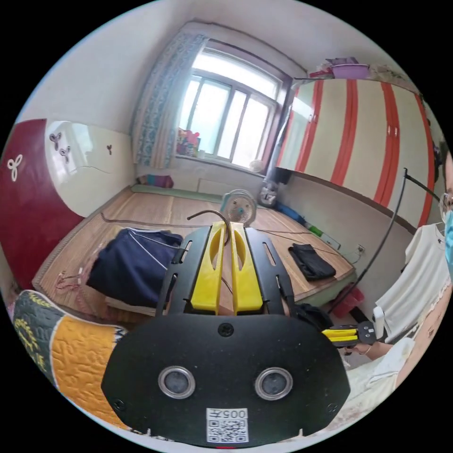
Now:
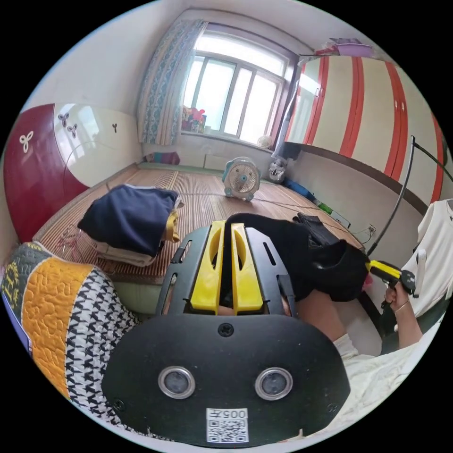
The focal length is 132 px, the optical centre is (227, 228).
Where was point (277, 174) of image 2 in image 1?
[269, 199]
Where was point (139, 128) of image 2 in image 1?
[134, 148]
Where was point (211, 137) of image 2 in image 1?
[205, 161]
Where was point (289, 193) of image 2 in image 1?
[280, 218]
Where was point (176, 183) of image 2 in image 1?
[173, 212]
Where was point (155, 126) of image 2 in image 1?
[150, 147]
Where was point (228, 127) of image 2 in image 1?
[221, 150]
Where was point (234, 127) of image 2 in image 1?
[227, 150]
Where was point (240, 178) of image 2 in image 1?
[237, 210]
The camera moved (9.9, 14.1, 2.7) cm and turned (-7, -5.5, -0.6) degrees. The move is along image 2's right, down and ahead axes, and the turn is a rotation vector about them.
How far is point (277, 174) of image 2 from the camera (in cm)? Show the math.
In image 1: (269, 199)
Lens distortion: too large to triangulate
Estimated depth: about 210.2 cm
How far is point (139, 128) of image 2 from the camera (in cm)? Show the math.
In image 1: (134, 148)
Lens distortion: too large to triangulate
Estimated depth: about 129.1 cm
